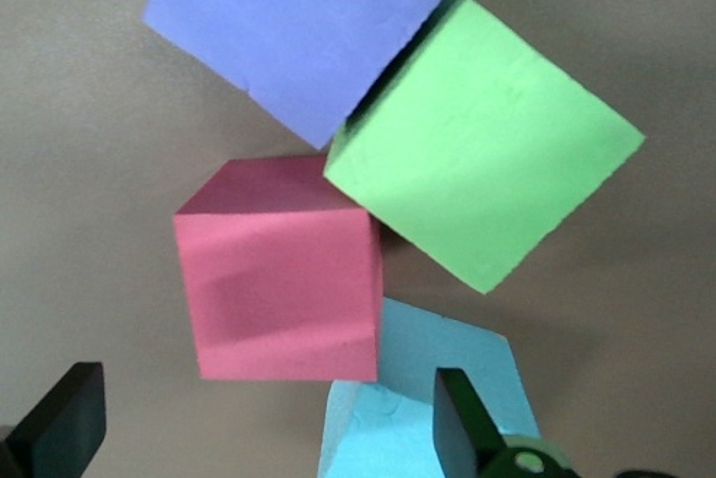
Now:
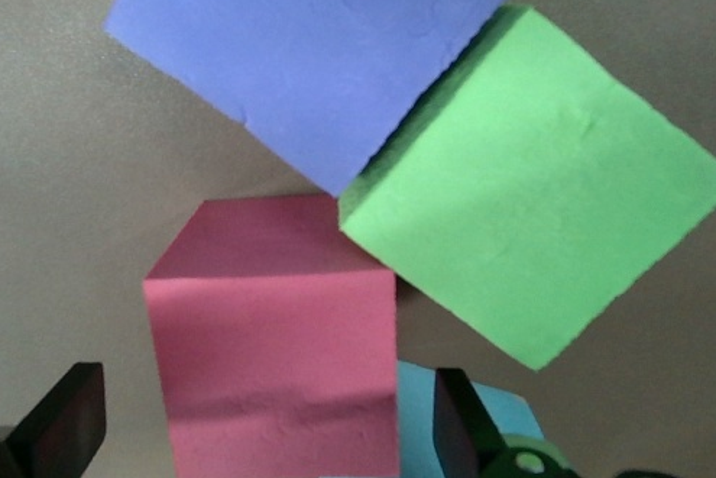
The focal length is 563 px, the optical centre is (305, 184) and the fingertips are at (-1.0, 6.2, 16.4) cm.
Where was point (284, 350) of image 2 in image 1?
[283, 273]
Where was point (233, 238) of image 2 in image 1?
[247, 186]
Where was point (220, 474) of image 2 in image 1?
[235, 374]
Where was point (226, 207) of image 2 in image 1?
[245, 165]
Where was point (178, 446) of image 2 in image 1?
[201, 350]
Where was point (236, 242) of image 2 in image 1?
[248, 190]
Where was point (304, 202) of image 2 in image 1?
[307, 161]
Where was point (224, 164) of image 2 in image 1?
[245, 130]
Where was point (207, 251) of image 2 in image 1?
[226, 195]
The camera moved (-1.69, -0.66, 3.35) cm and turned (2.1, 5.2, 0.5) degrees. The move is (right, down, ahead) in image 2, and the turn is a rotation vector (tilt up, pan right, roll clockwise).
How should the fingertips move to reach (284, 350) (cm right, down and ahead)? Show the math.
Match in image 1: (283, 273)
Lens distortion: small
Corrected for the turn = (283, 273) rotated by (-2.1, -5.2, -0.5) degrees = (232, 295)
Shift in y = 295 - 350 = -55 px
Pixels from centre = 295 - 184 = 111 px
Depth = (focal length * move down - pixels from centre * move ahead) / shift = (563 * (-0.66) - 111 * 3.35) / (-55) = (-371.58 - 371.85) / (-55) = -743.43 / (-55) = 13.5 cm
Right of the camera = (x - centre x) * depth / focal length = (284 - 305) * 13.5 / 563 = -0.5 cm
Down from the camera = (y - centre y) * depth / focal length = (350 - 184) * 13.5 / 563 = 4.0 cm
From the fingertips = (right, down, depth) - fingertips = (-0.5, 4.0, 13.5) - (-1.0, 6.2, 16.4) = (0.5, -2.2, -2.9) cm
Is that point where the fingertips would close? no
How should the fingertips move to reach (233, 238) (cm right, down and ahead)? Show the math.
Match in image 1: (247, 186)
Lens distortion: small
Corrected for the turn = (247, 186) rotated by (-2.1, -5.2, -0.5) degrees = (195, 208)
Shift in x = 195 - 233 = -38 px
Pixels from centre = 195 - 305 = -110 px
Depth = (focal length * move right - pixels from centre * move ahead) / shift = (563 * (-1.69) - (-110) * 3.35) / (-38) = (-951.47 - (-368.5)) / (-38) = -582.97 / (-38) = 15.3 cm
Right of the camera = (x - centre x) * depth / focal length = (233 - 305) * 15.3 / 563 = -2.0 cm
Down from the camera = (y - centre y) * depth / focal length = (238 - 184) * 15.3 / 563 = 1.5 cm
From the fingertips = (right, down, depth) - fingertips = (-2.0, 1.5, 15.3) - (-1.0, 6.2, 16.4) = (-1.0, -4.7, -1.1) cm
Is that point where the fingertips would close? no
